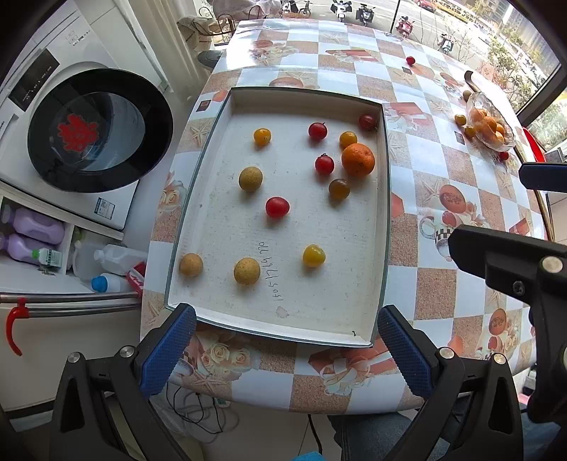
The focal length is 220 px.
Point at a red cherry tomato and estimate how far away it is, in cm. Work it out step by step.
Pixel: (276, 205)
Edge pixels: (265, 207), (289, 207)
Apparent span = 289 - 265 = 24 px
Actual span ≈ 2.5 cm
Depth = focal length * actual span / apparent span = 220 * 2.5 / 24 = 22.9 cm
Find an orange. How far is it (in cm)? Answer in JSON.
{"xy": [357, 159], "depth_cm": 21.7}
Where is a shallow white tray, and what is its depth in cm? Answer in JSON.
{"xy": [327, 304], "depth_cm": 21.8}
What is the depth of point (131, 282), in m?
0.59
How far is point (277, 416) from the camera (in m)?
0.68
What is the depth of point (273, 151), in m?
0.25
